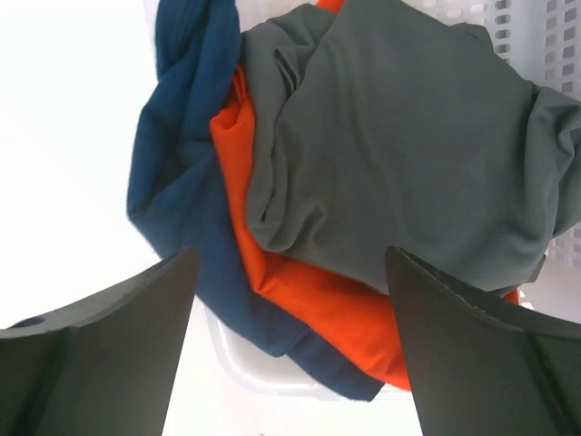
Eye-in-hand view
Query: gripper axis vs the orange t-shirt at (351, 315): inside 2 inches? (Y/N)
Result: N
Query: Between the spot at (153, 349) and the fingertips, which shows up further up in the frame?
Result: the fingertips
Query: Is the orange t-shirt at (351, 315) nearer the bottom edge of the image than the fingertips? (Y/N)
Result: Y
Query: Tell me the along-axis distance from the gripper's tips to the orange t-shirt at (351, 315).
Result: 0.5 centimetres
